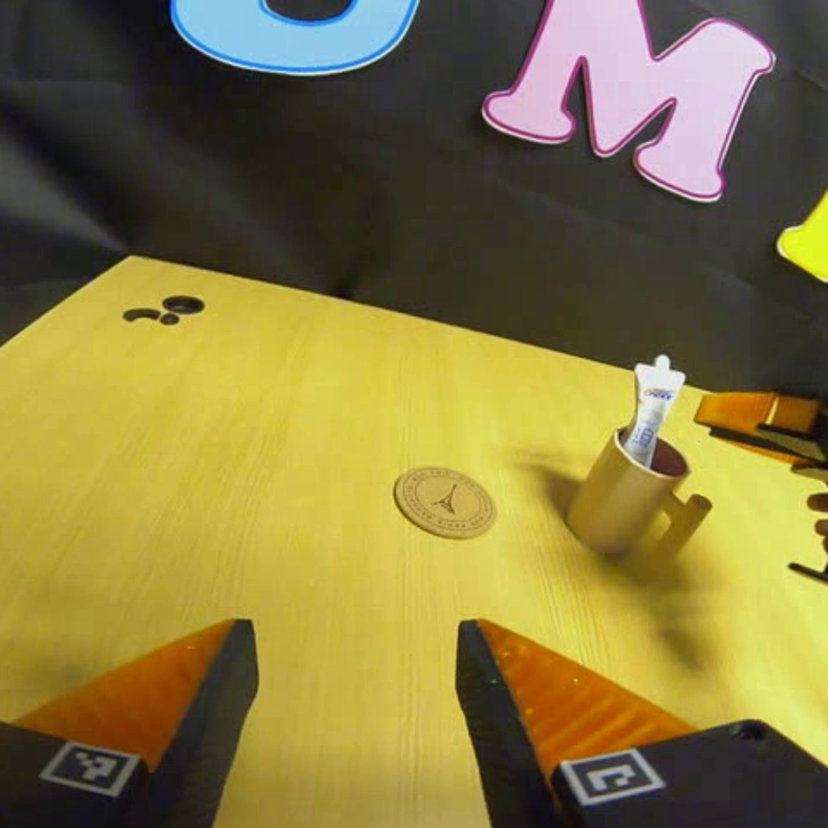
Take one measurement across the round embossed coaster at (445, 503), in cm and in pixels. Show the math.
Real span ≈ 9.2 cm
Opposite edges: (396, 482), (492, 523)
Apparent span = sqrt((492 - 396)^2 + (523 - 482)^2) = 104 px
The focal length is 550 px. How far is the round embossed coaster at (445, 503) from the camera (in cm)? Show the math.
Depth = focal length * real span / apparent span = 550 * 9.2 / 104 = 48.7 cm
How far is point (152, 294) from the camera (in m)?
0.68
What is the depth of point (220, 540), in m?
0.37
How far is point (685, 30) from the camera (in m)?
0.47
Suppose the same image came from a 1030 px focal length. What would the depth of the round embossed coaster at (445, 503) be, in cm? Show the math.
Depth = focal length * real span / apparent span = 1030 * 9.2 / 104 = 91.1 cm
